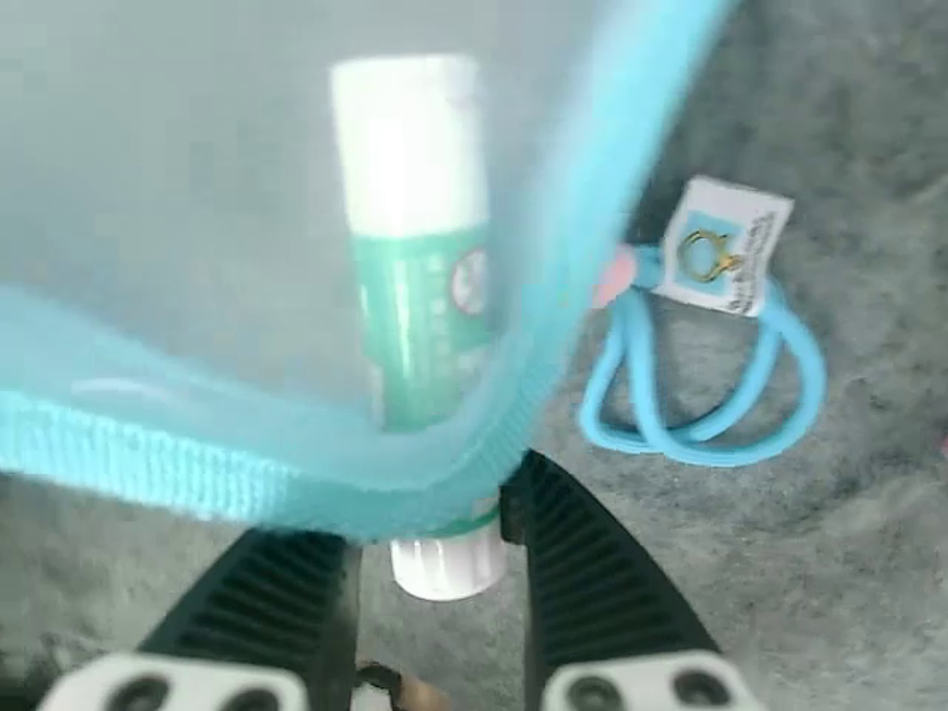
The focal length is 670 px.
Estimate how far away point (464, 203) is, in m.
0.099
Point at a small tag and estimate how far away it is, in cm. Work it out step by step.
Location: (726, 225)
Edges: (702, 305), (739, 185)
Span in the image = √((739 − 702)² + (305 − 185)²) = 126 px
True span ≈ 3.1 cm
Distance from the camera = focal length × true span / span in the image = 670 × 3.1 / 126 = 16.5 cm
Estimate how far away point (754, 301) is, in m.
0.175
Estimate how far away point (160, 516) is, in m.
0.222
